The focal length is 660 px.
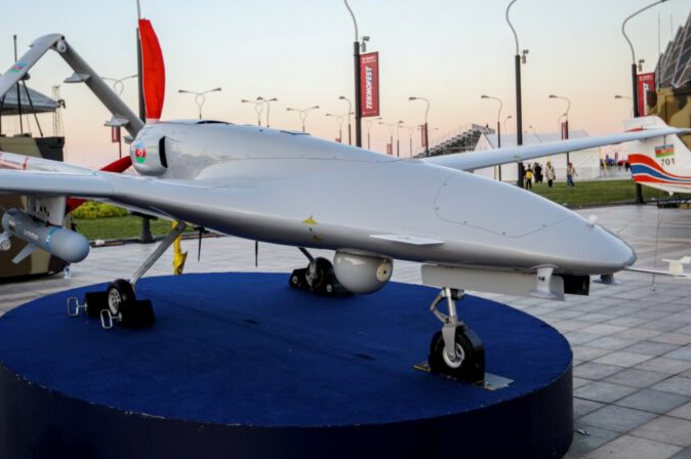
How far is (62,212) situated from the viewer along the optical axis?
9718 millimetres

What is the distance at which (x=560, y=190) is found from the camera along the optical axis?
68.3 metres

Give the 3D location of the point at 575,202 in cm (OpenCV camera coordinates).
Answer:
(1623, -200, 4888)

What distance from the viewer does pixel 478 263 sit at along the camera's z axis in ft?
21.6

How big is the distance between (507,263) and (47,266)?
18110 millimetres

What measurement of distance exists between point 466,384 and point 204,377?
2782 millimetres

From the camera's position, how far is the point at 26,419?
6.49 meters

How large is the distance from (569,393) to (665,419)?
199 centimetres

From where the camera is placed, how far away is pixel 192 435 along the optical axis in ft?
18.7

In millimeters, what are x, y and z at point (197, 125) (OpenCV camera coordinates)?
(-2221, -1556, 9732)

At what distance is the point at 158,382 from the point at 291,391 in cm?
145

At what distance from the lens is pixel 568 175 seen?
71.0 m

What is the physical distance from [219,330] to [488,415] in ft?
14.3

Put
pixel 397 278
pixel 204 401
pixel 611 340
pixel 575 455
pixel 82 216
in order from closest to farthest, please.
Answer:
pixel 204 401, pixel 575 455, pixel 611 340, pixel 397 278, pixel 82 216

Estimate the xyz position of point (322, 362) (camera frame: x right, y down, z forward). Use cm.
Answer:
(-29, 156, 794)

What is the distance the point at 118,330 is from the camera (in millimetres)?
9526

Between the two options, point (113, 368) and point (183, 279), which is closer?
point (113, 368)

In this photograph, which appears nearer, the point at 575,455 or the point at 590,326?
the point at 575,455

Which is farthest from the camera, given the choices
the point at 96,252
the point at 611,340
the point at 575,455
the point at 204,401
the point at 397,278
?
the point at 96,252

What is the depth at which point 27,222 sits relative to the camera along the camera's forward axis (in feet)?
33.1

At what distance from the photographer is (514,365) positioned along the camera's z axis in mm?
7881

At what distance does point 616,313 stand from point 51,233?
39.1ft

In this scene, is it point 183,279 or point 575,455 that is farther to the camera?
point 183,279
